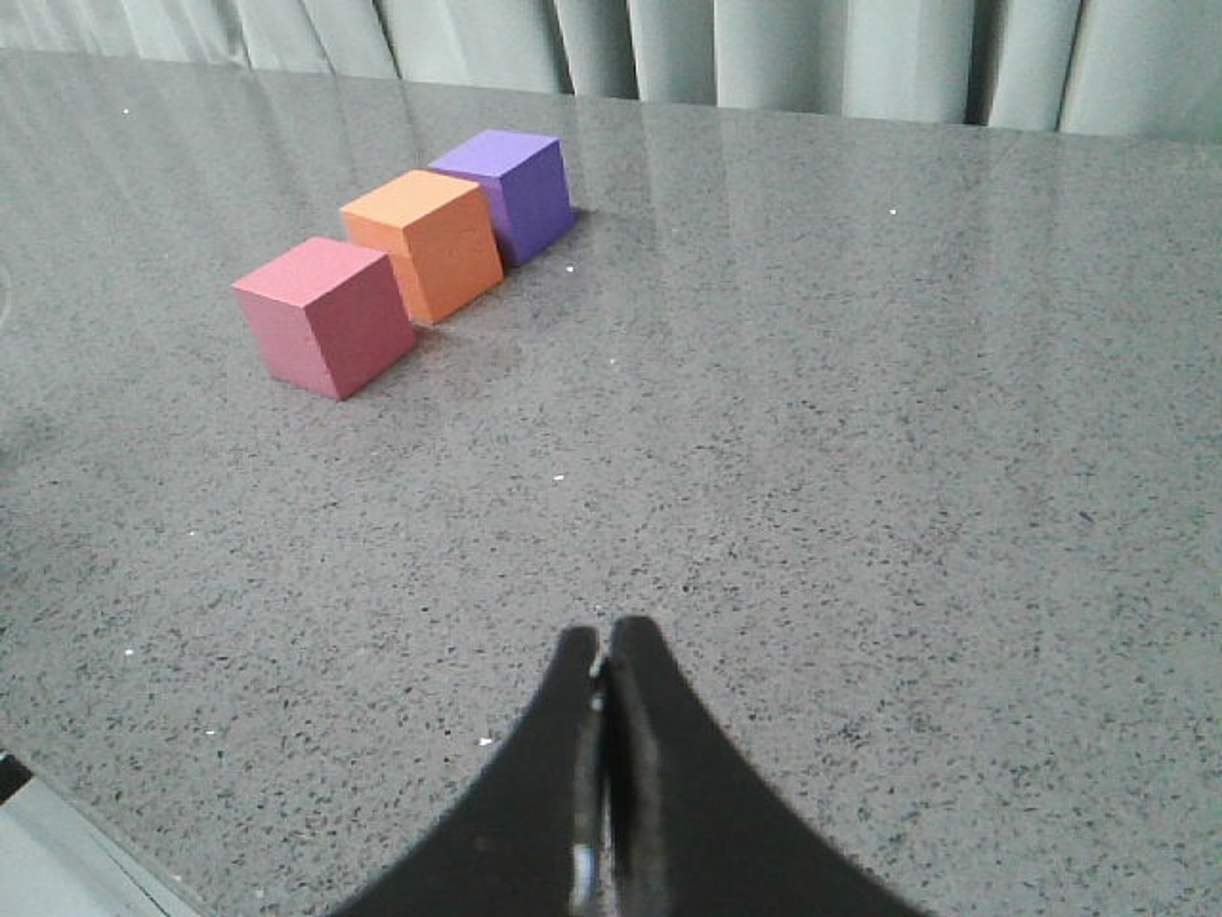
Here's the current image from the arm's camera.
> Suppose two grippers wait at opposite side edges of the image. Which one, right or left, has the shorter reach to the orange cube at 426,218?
left
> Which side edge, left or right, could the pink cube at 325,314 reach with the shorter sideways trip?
left
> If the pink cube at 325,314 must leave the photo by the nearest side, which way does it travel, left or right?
left
